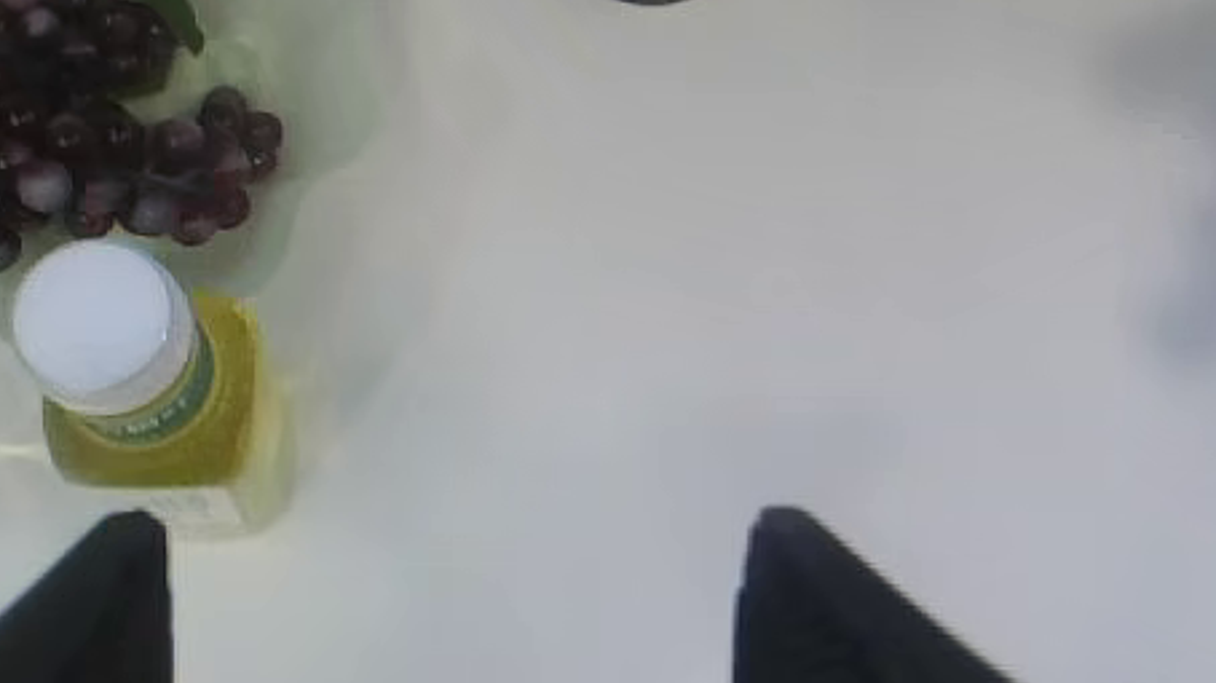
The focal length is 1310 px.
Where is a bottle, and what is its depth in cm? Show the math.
Location: (164, 405)
Opposite edges: (46, 423), (263, 354)
Apparent size = sqrt((263 - 46)**2 + (423 - 354)**2) = 228 px
Physical size ~ 6.2 cm
Distance = focal length * physical size / apparent size = 1310 * 6.2 / 228 = 35.6 cm
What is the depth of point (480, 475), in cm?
49.9
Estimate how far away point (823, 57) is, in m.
0.558
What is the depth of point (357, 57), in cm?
52.4
